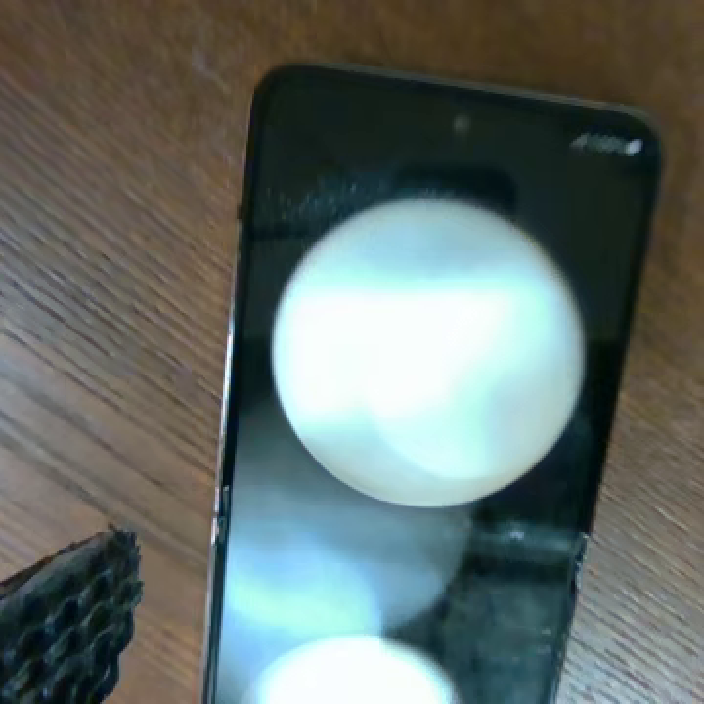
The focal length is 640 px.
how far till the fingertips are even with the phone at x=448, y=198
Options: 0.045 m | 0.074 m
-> 0.045 m
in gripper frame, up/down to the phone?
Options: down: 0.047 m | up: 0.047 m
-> up: 0.047 m
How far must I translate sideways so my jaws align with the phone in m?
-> right: 0.002 m
